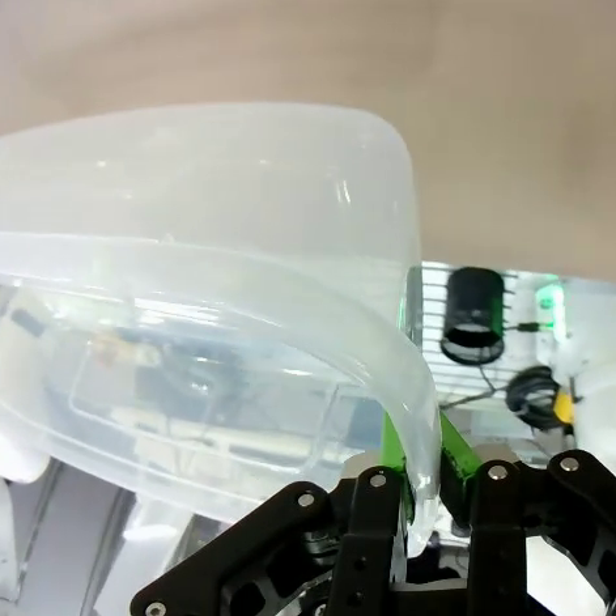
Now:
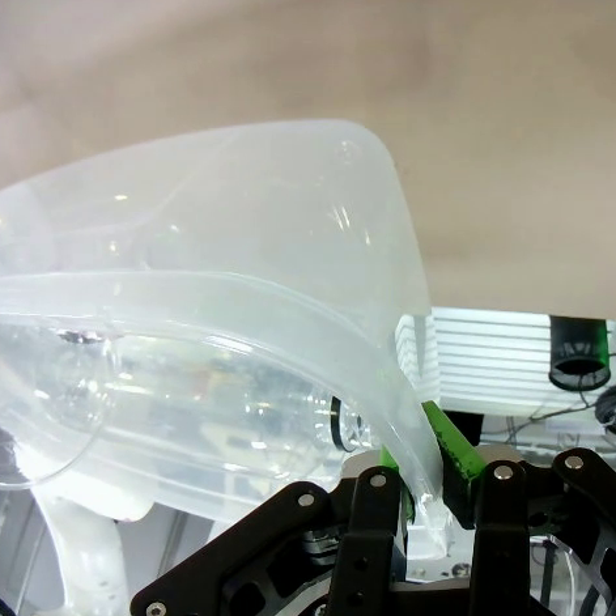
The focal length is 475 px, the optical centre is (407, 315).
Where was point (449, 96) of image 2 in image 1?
[290, 16]
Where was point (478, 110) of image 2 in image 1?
[317, 28]
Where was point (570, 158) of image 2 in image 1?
[413, 74]
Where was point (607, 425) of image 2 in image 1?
[519, 414]
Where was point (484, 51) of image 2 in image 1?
out of view
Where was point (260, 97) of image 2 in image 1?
[131, 32]
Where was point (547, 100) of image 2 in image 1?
[382, 12]
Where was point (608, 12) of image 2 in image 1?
out of view
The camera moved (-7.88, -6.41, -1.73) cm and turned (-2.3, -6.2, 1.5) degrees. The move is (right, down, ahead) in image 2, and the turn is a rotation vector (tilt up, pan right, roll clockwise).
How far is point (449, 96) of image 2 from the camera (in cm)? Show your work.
In image 1: (290, 16)
Lens distortion: too large to triangulate
Depth ~ 27.2 cm
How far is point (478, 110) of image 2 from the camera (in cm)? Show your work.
In image 1: (317, 28)
Lens distortion: too large to triangulate
Depth ~ 27.8 cm
